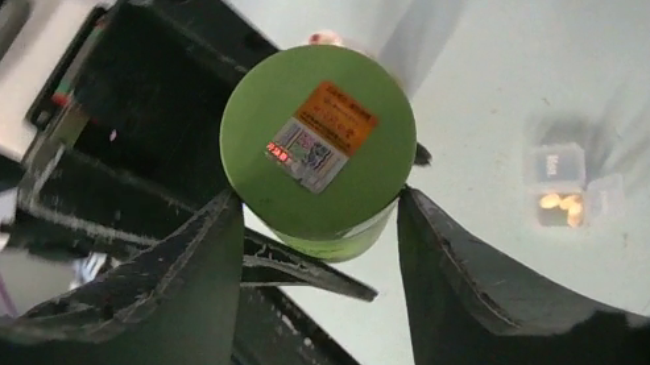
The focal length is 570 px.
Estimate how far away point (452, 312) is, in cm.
8.7
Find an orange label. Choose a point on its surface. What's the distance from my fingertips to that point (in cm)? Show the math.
Where the fingertips would meet: pixel (321, 202), depth ≈ 14.9 cm
Orange label: pixel (340, 120), depth ≈ 13.4 cm
Forward = object depth − fingertip depth = 13.4 − 14.9 = -1.5 cm
Right of the fingertips ≈ 0.5 cm
Down from the fingertips ≈ -2.1 cm
Distance = √(forward² + right² + down²) = √((-1.5)² + 0.5² + (-2.1)²) = 2.6 cm
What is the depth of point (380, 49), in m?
0.502
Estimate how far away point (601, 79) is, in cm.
40.0
